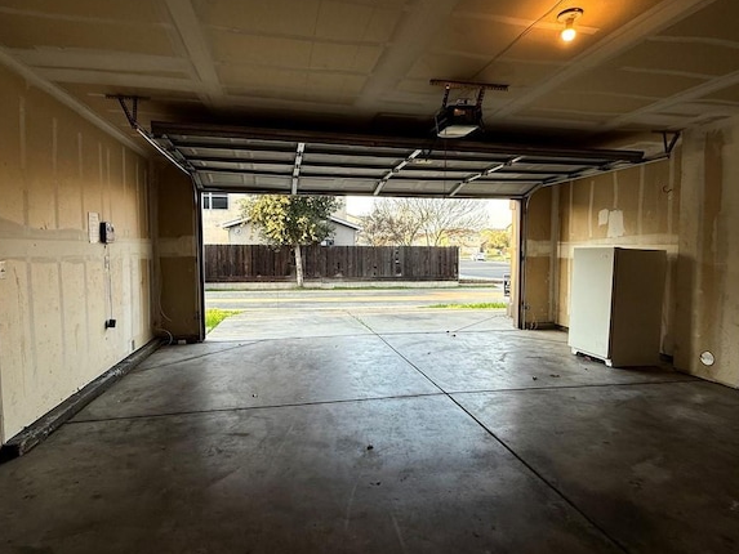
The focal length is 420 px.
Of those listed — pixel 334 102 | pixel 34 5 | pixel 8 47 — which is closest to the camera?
pixel 34 5

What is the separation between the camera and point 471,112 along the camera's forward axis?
11.5 feet

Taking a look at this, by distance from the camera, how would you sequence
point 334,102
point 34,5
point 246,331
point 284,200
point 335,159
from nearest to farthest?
point 34,5 < point 334,102 < point 335,159 < point 246,331 < point 284,200

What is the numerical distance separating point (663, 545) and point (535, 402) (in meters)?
1.89

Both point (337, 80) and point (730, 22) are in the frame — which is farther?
point (337, 80)

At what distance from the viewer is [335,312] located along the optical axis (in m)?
9.66

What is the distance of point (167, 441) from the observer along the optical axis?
3027mm

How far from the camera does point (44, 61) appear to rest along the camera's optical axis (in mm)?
2825

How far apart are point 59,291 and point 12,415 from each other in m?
1.03

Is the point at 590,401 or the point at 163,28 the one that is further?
the point at 590,401

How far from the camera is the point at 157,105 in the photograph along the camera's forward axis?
12.2 feet

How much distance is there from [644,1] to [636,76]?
1113 mm

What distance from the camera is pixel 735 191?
4217 millimetres

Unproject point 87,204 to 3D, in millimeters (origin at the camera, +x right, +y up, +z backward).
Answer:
(-2687, 693, -3910)

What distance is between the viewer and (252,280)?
15611 millimetres

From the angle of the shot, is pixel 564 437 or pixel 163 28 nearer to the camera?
pixel 163 28

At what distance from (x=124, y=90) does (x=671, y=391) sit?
5699mm

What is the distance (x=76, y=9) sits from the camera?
2.23 meters

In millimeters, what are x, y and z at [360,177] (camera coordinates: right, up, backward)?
(-133, 1401, -5872)

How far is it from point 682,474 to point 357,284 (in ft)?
45.0

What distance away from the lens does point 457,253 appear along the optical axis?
17.0 m

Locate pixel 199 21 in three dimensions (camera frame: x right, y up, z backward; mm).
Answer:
(-979, 1469, -2367)

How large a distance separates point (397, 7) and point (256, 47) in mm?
987
